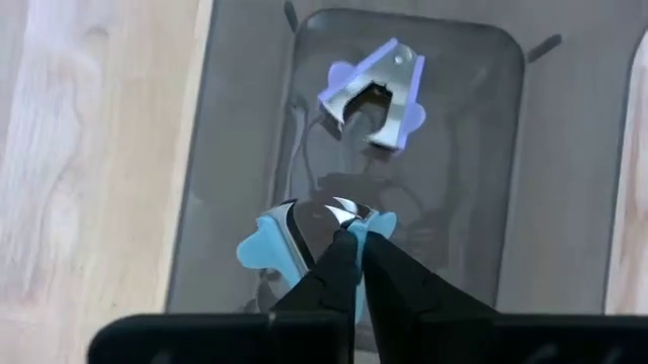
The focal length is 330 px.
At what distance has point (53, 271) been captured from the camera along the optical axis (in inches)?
6.83

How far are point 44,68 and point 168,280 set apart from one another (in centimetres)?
13.6

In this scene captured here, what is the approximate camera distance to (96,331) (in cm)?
17.1

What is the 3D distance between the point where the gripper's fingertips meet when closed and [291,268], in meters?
0.029

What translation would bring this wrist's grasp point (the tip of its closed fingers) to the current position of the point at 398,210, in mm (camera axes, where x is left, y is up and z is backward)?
(-27, 6, -59)

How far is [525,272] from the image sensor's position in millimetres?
165

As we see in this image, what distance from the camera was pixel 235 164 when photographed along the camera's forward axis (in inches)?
6.81

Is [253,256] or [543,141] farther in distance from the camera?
[543,141]

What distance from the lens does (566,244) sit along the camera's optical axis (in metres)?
0.166

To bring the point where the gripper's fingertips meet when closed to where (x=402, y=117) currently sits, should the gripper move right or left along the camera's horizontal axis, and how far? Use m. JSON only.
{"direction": "right", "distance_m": 0.026}

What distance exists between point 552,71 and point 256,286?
7.51 inches

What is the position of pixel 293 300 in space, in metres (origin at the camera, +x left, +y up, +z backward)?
(0.006, -0.022, -0.063)

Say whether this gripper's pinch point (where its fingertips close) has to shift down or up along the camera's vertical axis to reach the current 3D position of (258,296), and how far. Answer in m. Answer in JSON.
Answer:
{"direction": "down", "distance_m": 0.039}

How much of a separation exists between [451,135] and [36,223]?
22.6 centimetres

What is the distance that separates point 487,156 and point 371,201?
0.212ft

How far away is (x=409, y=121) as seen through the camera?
16.1 centimetres

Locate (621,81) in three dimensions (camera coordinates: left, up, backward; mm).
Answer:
(-153, 54, -168)

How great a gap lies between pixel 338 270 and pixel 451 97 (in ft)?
0.428

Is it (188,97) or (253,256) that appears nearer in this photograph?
(253,256)

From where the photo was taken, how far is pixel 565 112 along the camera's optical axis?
168mm

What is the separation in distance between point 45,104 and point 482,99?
23.6cm

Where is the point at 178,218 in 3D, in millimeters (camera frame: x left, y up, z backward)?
(78, -18, -173)

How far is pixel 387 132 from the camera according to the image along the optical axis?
0.158 m

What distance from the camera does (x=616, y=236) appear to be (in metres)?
0.165

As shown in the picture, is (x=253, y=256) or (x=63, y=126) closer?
(x=253, y=256)
